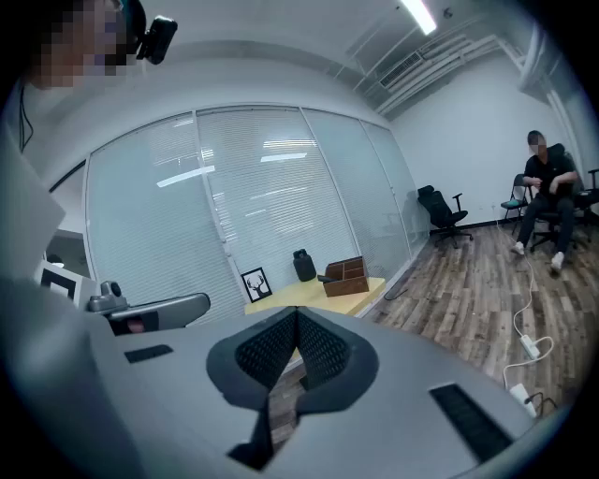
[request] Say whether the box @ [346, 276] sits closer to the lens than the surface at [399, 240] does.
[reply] yes
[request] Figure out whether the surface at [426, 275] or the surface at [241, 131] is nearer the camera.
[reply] the surface at [241, 131]
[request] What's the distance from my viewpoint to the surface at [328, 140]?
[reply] 4.6 feet
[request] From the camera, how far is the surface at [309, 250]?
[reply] 3.7 feet
